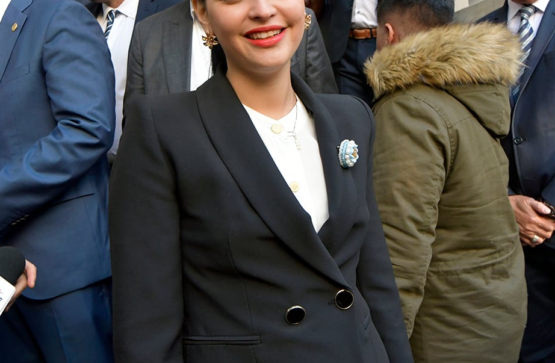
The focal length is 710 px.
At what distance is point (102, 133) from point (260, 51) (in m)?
1.15

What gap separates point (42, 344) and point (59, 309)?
173 millimetres

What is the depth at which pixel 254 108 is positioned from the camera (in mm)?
1725

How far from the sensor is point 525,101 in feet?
9.76

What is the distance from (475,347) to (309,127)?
3.53 feet

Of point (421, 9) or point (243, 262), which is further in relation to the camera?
point (421, 9)

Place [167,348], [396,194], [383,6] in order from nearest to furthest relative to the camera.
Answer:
1. [167,348]
2. [396,194]
3. [383,6]

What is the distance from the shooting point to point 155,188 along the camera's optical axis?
152 cm

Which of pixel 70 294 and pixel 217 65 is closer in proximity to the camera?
pixel 217 65

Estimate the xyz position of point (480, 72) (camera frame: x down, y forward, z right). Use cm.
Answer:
(-36, 234, 68)

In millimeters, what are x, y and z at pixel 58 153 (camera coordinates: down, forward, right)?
(-96, 2491, -755)

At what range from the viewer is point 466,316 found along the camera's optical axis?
7.77 feet

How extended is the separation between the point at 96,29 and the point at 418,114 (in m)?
1.30

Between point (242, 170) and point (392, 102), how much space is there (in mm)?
963

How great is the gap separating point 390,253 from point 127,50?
193cm

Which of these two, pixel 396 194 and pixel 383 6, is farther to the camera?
pixel 383 6

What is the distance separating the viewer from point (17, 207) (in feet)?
8.20

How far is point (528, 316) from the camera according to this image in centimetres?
312

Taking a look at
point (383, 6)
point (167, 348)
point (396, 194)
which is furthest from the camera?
point (383, 6)

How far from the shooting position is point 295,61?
9.87 feet

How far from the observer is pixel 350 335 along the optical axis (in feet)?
5.34

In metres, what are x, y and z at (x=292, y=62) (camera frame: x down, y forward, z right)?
(-0.50, 3.00, 0.07)

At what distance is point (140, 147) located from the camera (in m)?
1.54
